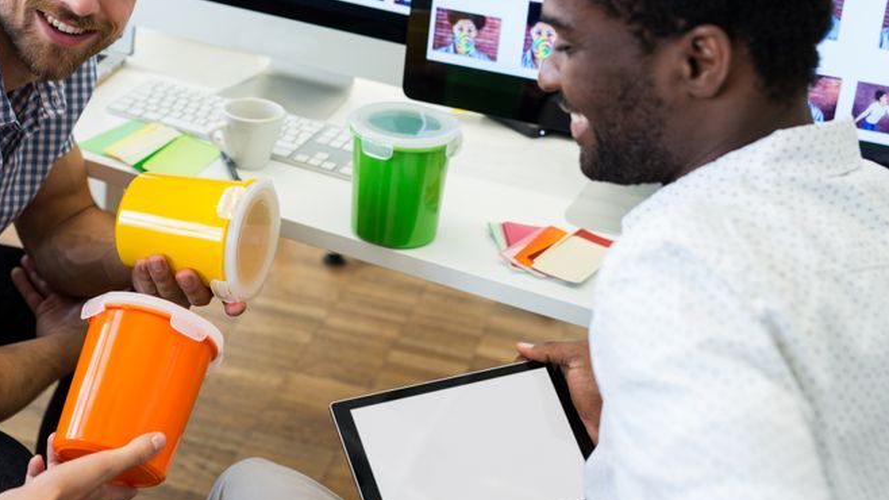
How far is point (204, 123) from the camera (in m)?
1.663
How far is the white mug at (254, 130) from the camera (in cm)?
155.2
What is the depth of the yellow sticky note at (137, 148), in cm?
158.4
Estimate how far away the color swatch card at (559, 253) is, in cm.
142.2
